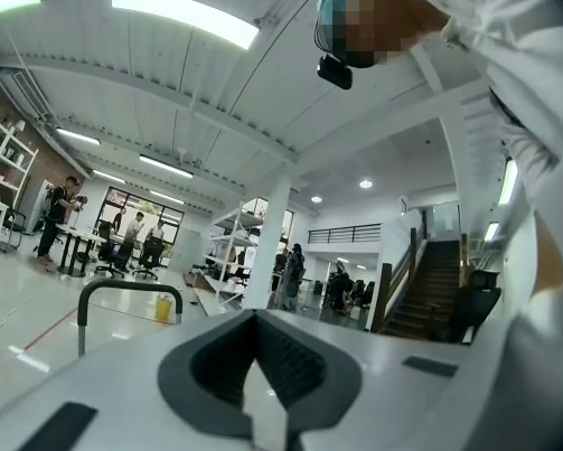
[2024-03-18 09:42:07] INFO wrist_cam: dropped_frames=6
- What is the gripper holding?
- Nothing
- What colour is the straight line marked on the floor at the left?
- Red
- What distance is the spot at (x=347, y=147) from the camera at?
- Roughly 1.89 m.
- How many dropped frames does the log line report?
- 6 frames
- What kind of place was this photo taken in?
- A large indoor workspace
